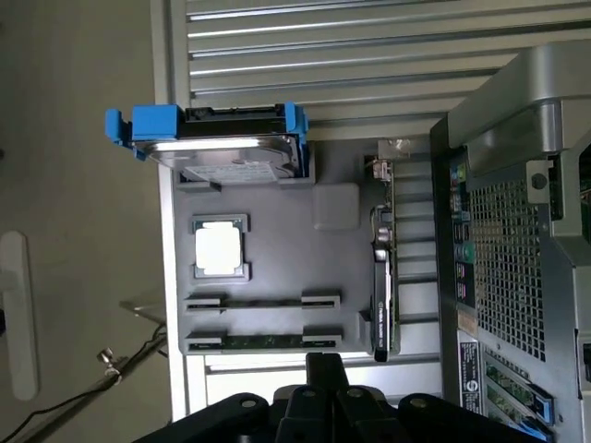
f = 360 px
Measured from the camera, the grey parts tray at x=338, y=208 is 21.7 centimeters away.
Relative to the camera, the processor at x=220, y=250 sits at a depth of 34.5 centimeters.
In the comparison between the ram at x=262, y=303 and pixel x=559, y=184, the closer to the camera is pixel x=559, y=184.
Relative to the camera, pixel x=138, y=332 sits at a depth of 121.0 centimeters.
